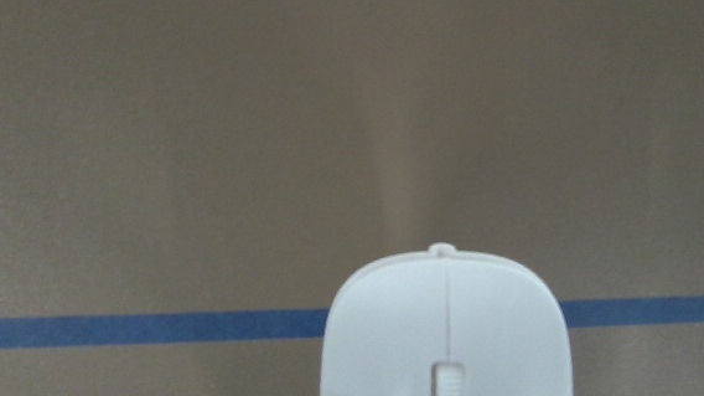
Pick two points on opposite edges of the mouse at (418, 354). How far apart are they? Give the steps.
Actual size ≈ 5.4 cm
Edges: (322, 354), (569, 354)
Size in the image = 569 − 322 = 247 px
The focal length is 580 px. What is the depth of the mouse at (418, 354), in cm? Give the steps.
Distance = focal length × actual size / size in the image = 580 × 5.4 / 247 = 12.7 cm
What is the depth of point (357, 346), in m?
0.12
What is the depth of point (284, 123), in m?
0.17
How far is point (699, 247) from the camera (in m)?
0.20
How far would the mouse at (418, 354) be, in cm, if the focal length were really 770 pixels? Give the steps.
Distance = focal length × actual size / size in the image = 770 × 5.4 / 247 = 16.8 cm
